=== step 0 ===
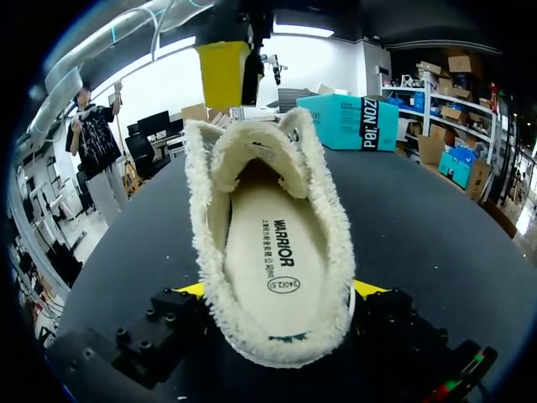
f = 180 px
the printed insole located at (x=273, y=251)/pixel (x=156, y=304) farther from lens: The printed insole located at (x=273, y=251)
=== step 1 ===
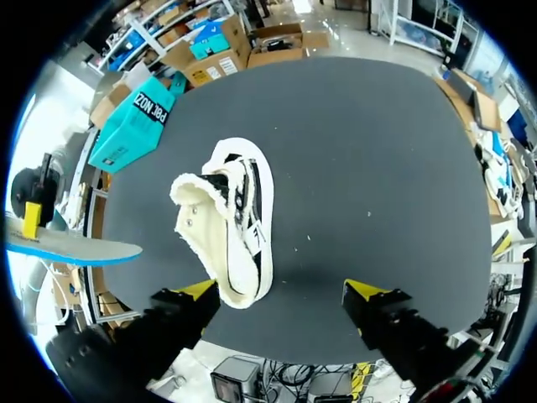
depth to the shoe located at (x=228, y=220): 17.3 centimetres
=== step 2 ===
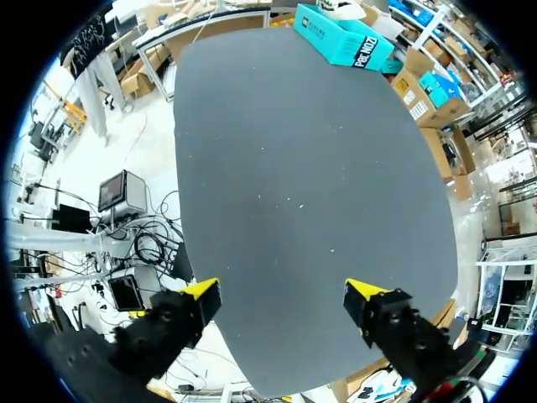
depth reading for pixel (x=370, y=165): 33.6 centimetres
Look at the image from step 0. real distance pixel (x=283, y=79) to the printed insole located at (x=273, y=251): 337.4 centimetres
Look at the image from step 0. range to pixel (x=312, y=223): 12.0 centimetres
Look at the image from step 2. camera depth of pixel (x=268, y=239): 29.4 centimetres
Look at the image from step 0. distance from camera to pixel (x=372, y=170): 29.2 centimetres
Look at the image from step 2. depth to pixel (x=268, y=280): 28.5 centimetres
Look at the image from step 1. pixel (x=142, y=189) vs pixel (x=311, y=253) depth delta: 12.7 centimetres
